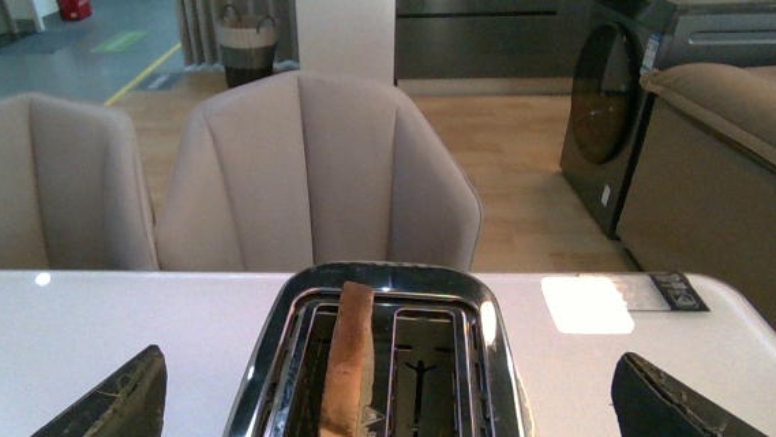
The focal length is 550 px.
Counting only the direction the gripper points, the bread is ahead of the jaw tips by 111 mm.
Along its own axes, the gripper should go toward the bread by 6 mm left and 115 mm down.
